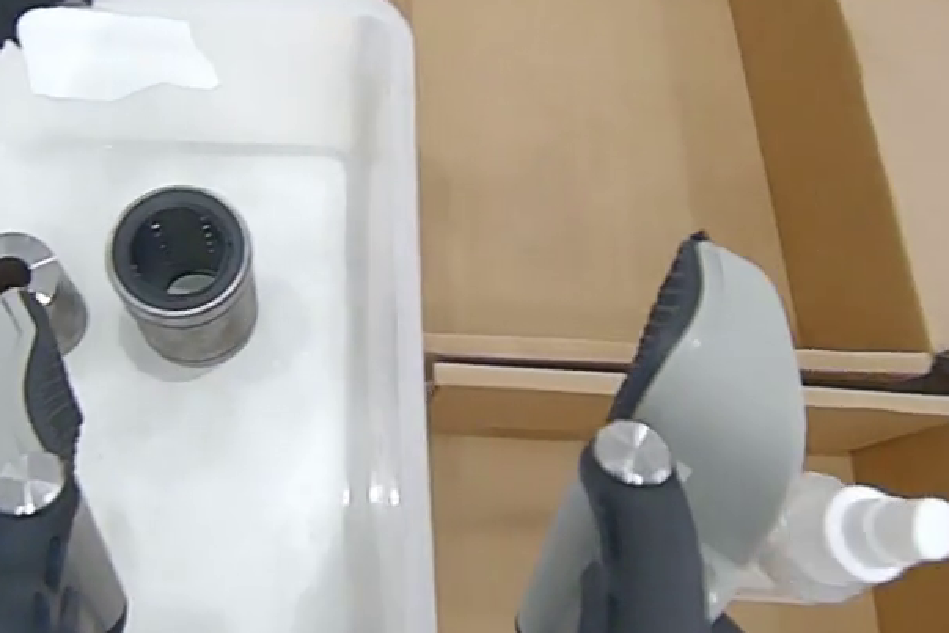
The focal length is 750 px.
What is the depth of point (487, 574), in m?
0.301
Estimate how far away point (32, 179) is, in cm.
34.8
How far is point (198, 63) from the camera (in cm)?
30.7
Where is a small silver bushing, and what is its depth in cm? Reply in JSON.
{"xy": [189, 325], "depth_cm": 26.9}
